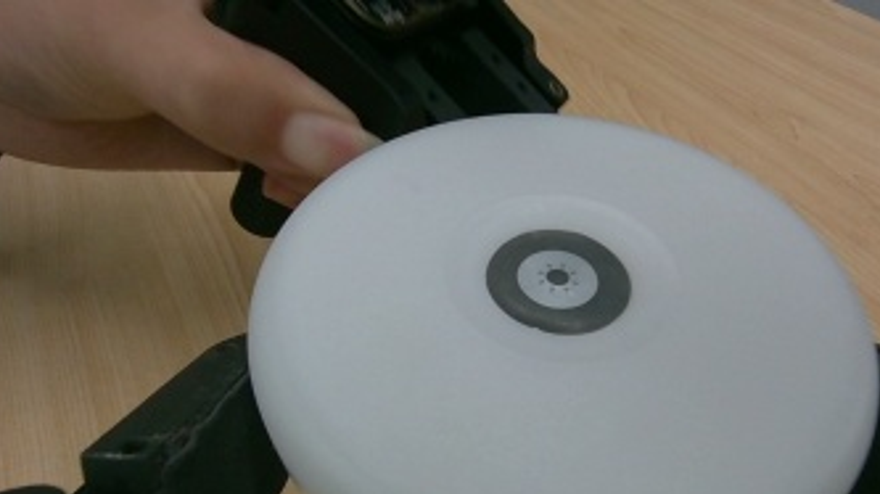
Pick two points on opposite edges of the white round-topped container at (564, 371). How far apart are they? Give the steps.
Real size: about 7.1 cm
Opposite edges: (255, 375), (876, 375)
Apparent size = 876 - 255 = 621 px
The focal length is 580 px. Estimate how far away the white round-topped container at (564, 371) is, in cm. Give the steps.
Depth = focal length * real size / apparent size = 580 * 7.1 / 621 = 6.6 cm
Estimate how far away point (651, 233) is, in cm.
7.6
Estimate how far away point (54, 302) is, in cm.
22.9
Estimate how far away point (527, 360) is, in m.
0.064
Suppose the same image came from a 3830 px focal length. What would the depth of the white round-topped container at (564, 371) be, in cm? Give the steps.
Depth = focal length * real size / apparent size = 3830 * 7.1 / 621 = 43.8 cm
